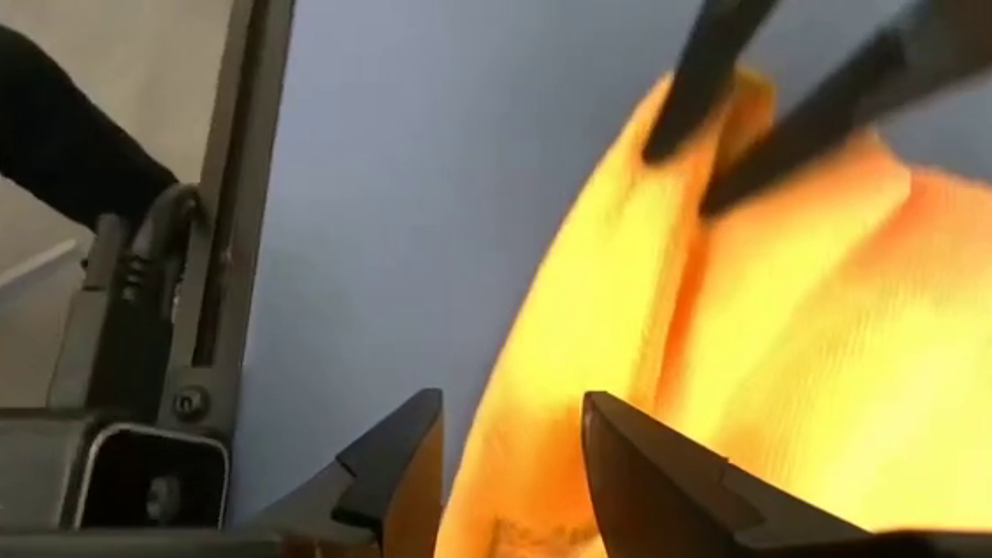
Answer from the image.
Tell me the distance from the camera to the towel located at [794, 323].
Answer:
14.3cm
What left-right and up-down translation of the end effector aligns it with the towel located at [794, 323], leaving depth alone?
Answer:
7.5cm right, 0.4cm up
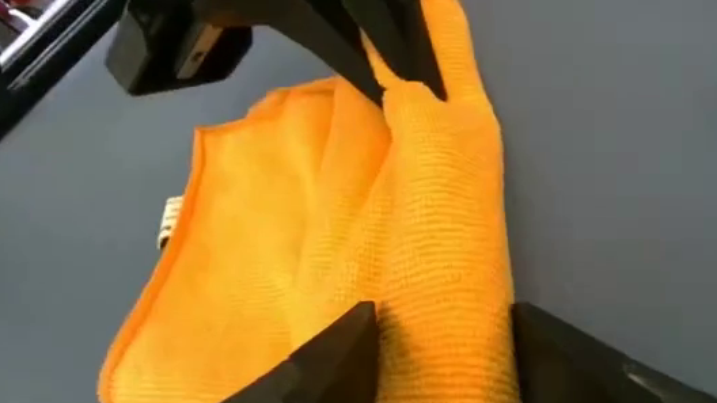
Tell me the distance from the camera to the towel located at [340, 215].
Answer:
14.1cm
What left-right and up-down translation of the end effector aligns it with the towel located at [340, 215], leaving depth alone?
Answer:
3.0cm left, 1.7cm up
